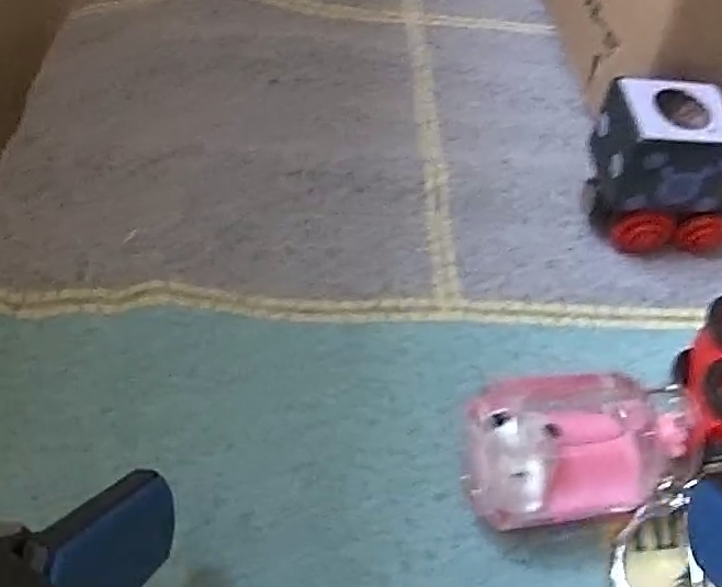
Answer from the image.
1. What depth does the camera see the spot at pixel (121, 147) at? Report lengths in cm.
From the viewpoint of this photo, the spot at pixel (121, 147) is 24.8 cm away.
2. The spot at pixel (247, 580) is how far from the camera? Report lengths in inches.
The distance from the camera to the spot at pixel (247, 580) is 6.6 in.
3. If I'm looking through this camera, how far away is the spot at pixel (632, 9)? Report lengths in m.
Seen from the camera, the spot at pixel (632, 9) lies at a depth of 0.231 m.
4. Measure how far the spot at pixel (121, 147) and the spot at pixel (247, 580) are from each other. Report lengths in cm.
The segment joining the spot at pixel (121, 147) and the spot at pixel (247, 580) has a length of 14.4 cm.
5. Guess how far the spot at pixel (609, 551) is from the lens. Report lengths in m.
The distance from the camera to the spot at pixel (609, 551) is 0.177 m.
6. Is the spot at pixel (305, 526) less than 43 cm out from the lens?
Yes.
